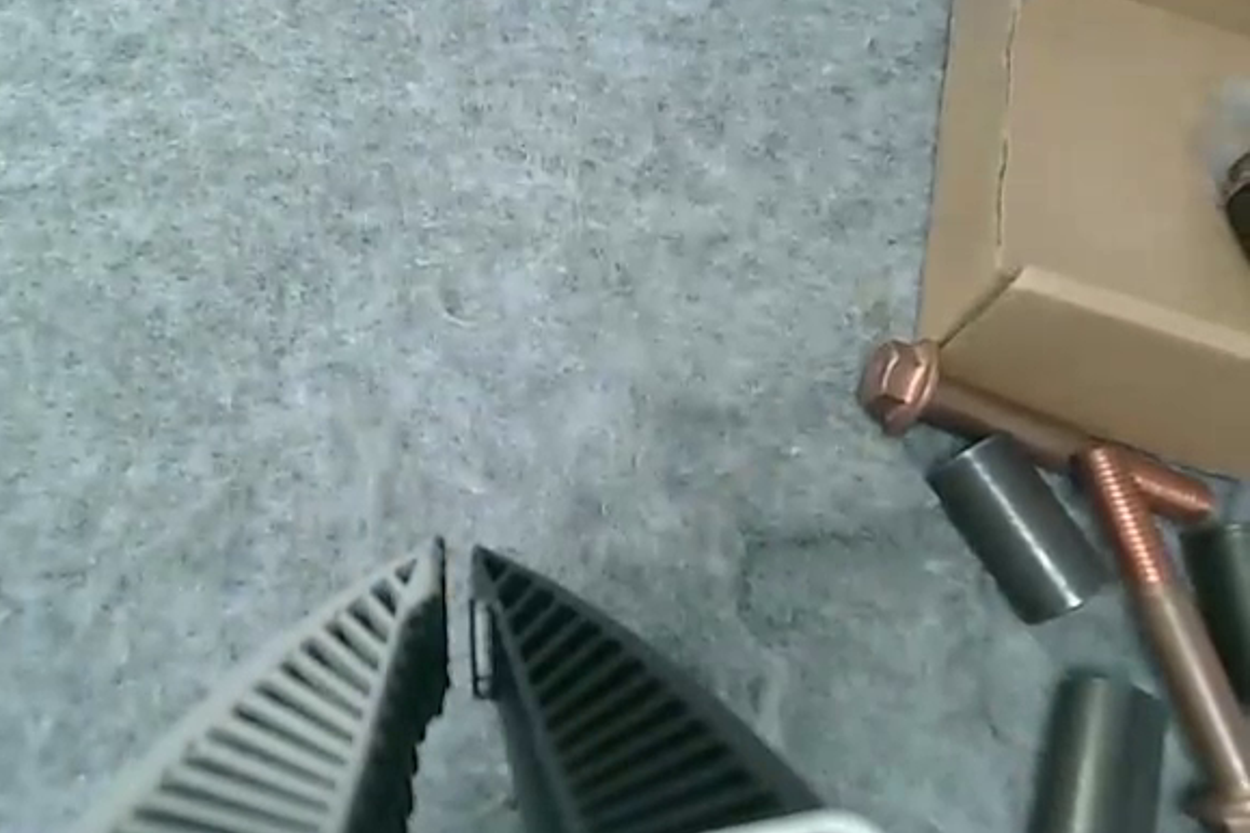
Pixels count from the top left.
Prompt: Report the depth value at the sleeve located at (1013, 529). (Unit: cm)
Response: 18.4 centimetres

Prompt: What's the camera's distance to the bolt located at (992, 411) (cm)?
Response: 19.8 centimetres

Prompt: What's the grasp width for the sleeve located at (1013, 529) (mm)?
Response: 19 millimetres

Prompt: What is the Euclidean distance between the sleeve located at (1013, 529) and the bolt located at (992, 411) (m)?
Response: 0.027 metres

